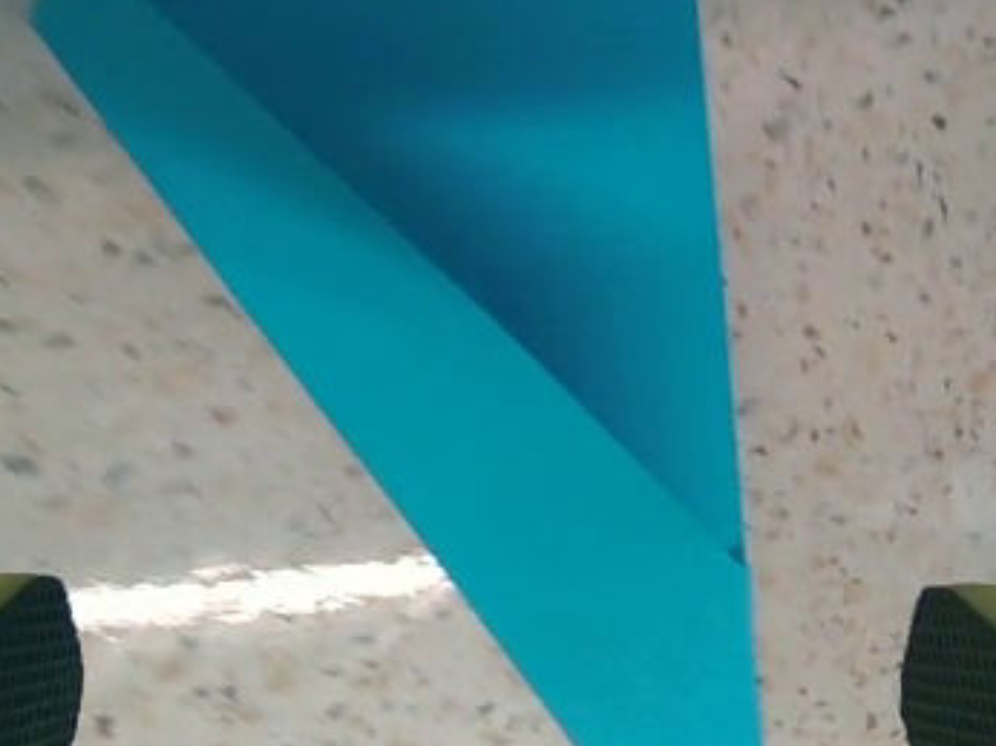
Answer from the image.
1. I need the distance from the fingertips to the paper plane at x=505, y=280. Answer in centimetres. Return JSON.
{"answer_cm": 6.8}
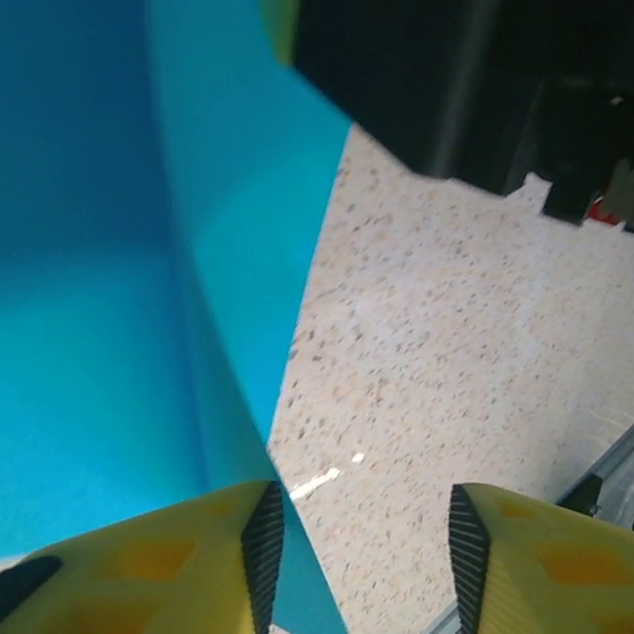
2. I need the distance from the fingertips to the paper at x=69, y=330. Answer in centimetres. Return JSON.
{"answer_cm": 8.5}
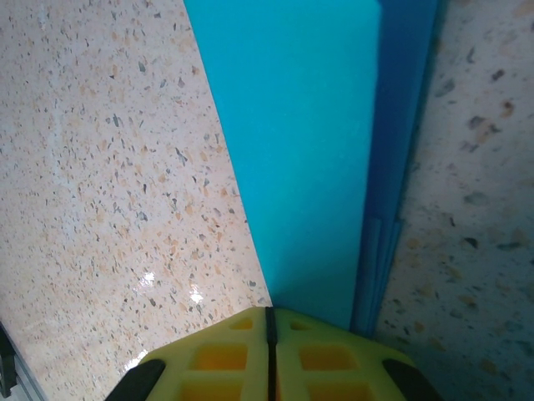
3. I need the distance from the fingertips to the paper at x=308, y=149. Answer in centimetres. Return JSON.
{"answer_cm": 5.1}
